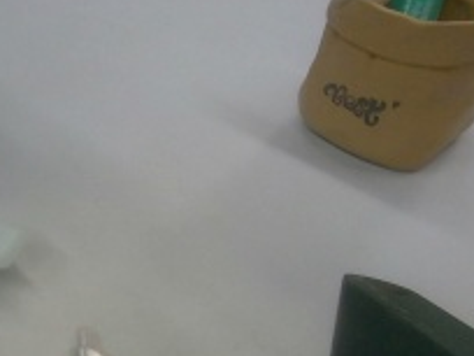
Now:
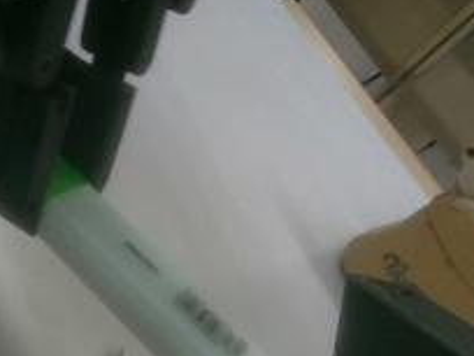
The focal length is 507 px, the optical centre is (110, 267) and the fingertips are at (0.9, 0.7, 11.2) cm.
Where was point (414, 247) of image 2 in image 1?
[339, 65]
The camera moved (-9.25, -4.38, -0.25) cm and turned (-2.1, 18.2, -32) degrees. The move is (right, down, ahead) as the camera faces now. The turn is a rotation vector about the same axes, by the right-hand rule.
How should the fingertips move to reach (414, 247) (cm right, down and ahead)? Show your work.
Match in image 1: (339, 65)
Lens distortion: small
With the camera's turn undone = (339, 65) rotated by (2.1, -18.2, 32) degrees = (240, 164)
Disparity in x = 240 - 414 = -174 px
Pixels from centre = 240 - 110 = 130 px
Depth = (focal length * move right - pixels from centre * move ahead) / disparity = (507 * (-9.25) - 130 * (-0.25)) / (-174) = (-4689.75 - (-32.5)) / (-174) = -4657.25 / (-174) = 26.8 cm
Right of the camera = (x - centre x) * depth / focal length = (414 - 110) * 26.8 / 507 = 16.1 cm
Down from the camera = (y - centre y) * depth / focal length = (247 - 267) * 26.8 / 507 = -1.1 cm
Offset = (right, down, depth) - fingertips = (16.1, -1.1, 26.8) - (0.9, 0.7, 11.2) = (15.2, -1.8, 15.6) cm
Between the fingers? no
